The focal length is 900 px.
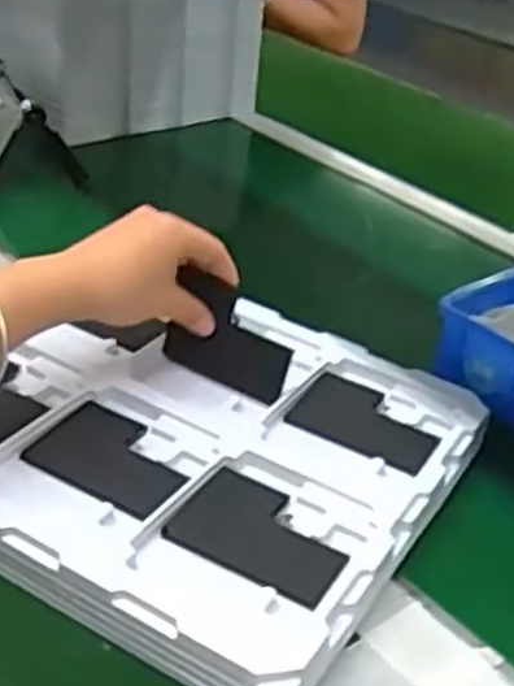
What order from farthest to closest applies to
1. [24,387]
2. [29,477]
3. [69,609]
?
[24,387] > [29,477] > [69,609]

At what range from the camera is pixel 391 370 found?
24.20 inches

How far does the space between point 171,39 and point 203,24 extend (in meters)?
0.051

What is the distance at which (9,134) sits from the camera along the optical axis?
2.805 feet

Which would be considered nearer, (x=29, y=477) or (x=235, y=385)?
(x=29, y=477)

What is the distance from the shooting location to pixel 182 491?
0.491m

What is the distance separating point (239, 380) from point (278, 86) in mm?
881

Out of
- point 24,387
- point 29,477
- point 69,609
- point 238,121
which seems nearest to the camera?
point 69,609

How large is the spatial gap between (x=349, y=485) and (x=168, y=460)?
10.6cm

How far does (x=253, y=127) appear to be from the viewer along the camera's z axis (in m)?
1.147

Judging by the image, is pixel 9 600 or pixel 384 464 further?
pixel 384 464

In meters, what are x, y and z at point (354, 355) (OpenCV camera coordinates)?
(0.067, 0.009, 0.625)

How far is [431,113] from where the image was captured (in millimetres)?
1395

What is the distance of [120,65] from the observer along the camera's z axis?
1.027 meters

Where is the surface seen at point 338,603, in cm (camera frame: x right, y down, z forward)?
(3.9, 12.6, 43.4)

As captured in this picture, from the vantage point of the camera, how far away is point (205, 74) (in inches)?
42.62

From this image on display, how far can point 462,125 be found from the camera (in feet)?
4.568

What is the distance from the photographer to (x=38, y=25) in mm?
995

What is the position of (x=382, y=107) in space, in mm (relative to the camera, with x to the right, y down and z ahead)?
(189, -357, 1398)

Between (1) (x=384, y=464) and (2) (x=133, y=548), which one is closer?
(2) (x=133, y=548)

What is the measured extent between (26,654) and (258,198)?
0.725 m

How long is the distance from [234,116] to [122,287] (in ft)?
2.141

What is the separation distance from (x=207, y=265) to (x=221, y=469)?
130 mm
